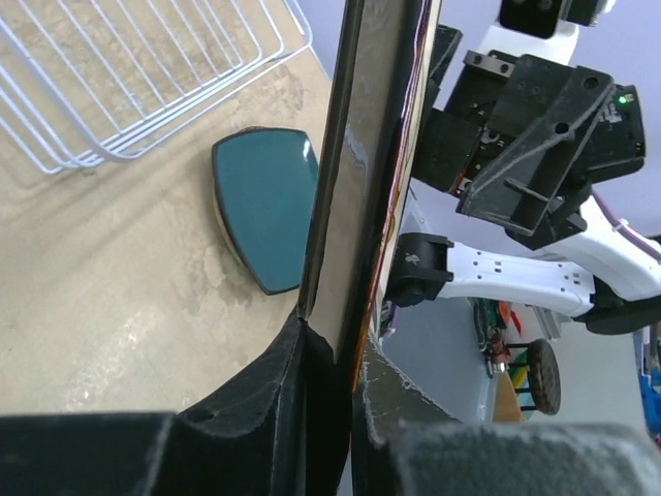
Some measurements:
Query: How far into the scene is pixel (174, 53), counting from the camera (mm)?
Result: About 486 millimeters.
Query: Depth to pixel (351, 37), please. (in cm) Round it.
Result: About 9 centimeters.
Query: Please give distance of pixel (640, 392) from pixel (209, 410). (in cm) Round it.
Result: About 318 centimeters.
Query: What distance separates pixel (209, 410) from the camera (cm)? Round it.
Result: About 7 centimeters.
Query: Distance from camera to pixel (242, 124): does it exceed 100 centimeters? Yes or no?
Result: No.
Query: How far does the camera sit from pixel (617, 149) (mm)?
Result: About 315 millimeters.
